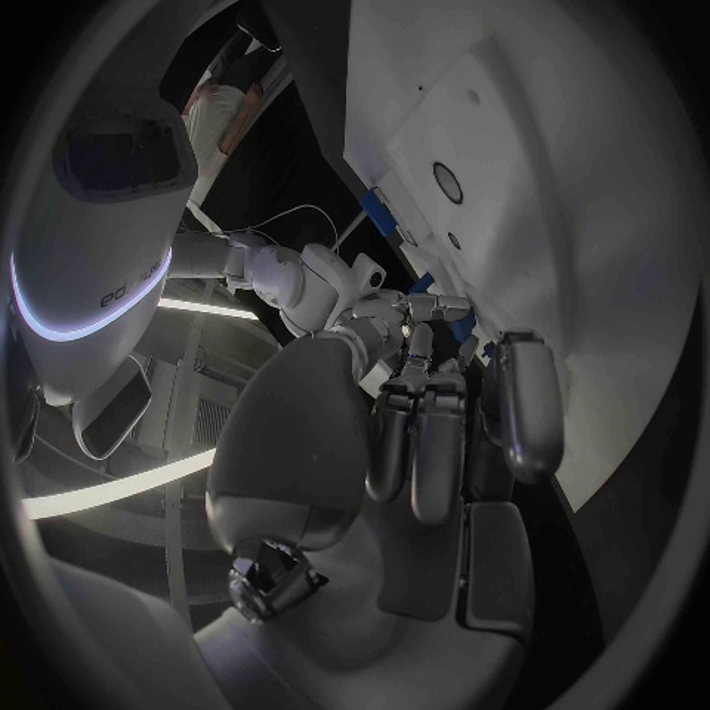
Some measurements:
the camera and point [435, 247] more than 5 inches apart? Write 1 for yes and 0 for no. 1
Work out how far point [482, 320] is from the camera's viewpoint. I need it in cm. Relative to the camera, point [482, 320] sits at a depth of 16.4 centimeters.
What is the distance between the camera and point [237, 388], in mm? From where the picture was taken, point [237, 388] is about 2064 millimeters away.
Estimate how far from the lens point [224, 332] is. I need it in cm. Seen from the camera, point [224, 332] lies at a depth of 213.5 centimeters.
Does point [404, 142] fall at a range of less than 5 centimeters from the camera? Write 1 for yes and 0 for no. 0
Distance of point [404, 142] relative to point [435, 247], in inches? The distance of point [435, 247] from point [404, 142] is about 5.4 inches.
